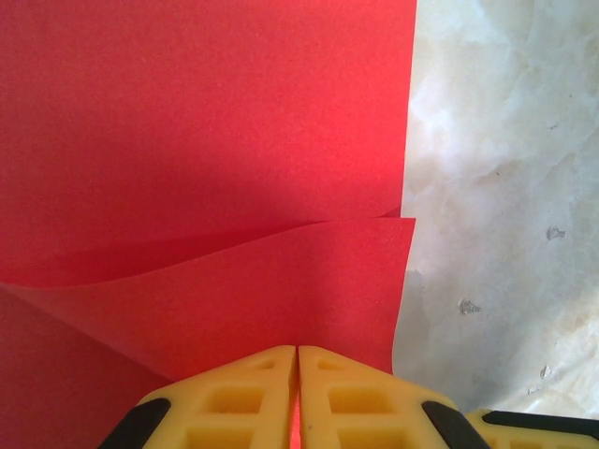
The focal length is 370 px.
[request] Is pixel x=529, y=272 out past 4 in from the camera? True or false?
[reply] true
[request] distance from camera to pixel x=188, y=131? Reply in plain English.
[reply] The range from the camera to pixel x=188, y=131 is 2.7 in.
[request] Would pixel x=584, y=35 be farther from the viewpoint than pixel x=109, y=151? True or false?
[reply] true
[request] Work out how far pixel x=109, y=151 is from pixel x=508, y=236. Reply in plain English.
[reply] The Euclidean distance from pixel x=109, y=151 to pixel x=508, y=236 measures 5.1 in.
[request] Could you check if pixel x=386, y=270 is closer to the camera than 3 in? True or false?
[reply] false
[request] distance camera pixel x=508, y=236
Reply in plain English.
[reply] The photo places pixel x=508, y=236 at a depth of 5.1 in.
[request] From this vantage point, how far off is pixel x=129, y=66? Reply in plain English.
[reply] Along the camera's viewing axis, pixel x=129, y=66 is 2.5 in out.
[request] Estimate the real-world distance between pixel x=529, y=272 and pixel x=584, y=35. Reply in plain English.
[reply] A string stretched from pixel x=529, y=272 to pixel x=584, y=35 would measure 3.4 in.
